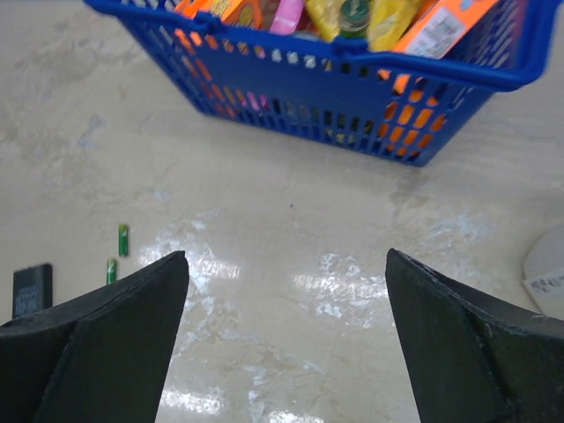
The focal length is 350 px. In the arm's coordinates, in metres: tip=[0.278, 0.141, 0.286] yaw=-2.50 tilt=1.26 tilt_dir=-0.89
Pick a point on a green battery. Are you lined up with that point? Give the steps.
Green battery: pixel (124, 229)
Where the gripper would land if it went straight down: (318, 319)
Gap right in the picture ≈ -0.252 m
Gap up in the picture ≈ 0.116 m
Picture right, in the arm's axes = (cos(yaw), sin(yaw)) = (cos(-2.50), sin(-2.50)) = (-0.801, -0.598)
Picture up, in the arm's axes = (-sin(yaw), cos(yaw)) = (0.598, -0.801)
Move = gap right · picture right + gap up · picture up = -0.252 · (-0.801, -0.598) + 0.116 · (0.598, -0.801) = (0.271, 0.058) m
Target = tip + move = (0.278, 0.141) + (0.271, 0.058) = (0.549, 0.199) m
Distance to move = √(0.271² + 0.058²) = 0.277 m
Lined up (within 0.02 m)? 0.277 ≥ 0.02, so no
